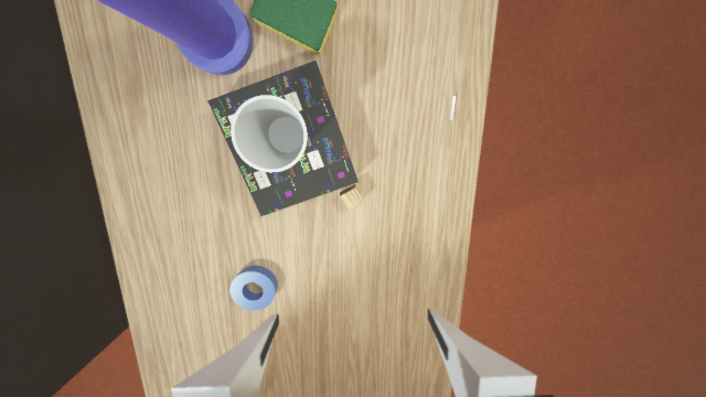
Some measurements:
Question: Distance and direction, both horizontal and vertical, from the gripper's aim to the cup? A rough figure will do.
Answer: 10 cm left / 9 cm up

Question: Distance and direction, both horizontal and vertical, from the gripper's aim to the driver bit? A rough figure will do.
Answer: 14 cm right / 13 cm up

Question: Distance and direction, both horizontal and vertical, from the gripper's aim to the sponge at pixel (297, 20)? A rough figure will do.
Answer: 6 cm left / 23 cm up

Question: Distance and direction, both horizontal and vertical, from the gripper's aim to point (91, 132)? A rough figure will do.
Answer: 35 cm left / 10 cm up

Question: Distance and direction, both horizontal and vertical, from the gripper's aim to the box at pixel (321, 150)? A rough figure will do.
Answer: 4 cm left / 7 cm up

